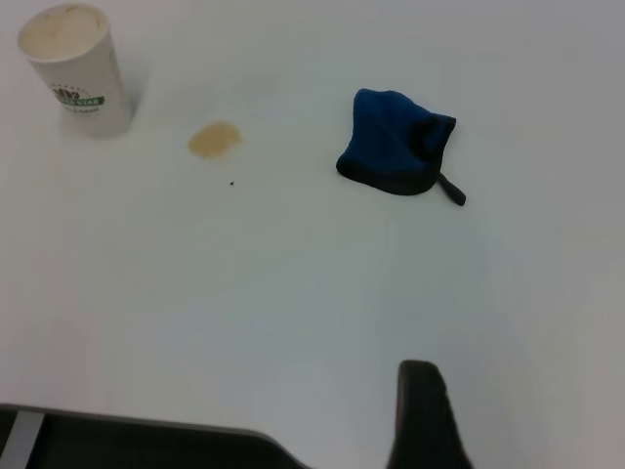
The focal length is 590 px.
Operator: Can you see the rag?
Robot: yes
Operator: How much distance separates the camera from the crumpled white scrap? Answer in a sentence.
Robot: I don't see the crumpled white scrap anywhere in the frame.
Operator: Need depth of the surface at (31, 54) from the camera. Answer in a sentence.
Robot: The photo places the surface at (31, 54) at a depth of 497 mm.
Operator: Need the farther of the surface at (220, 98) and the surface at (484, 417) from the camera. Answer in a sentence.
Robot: Measured from the camera, the farther of the surface at (220, 98) and the surface at (484, 417) is the surface at (220, 98).
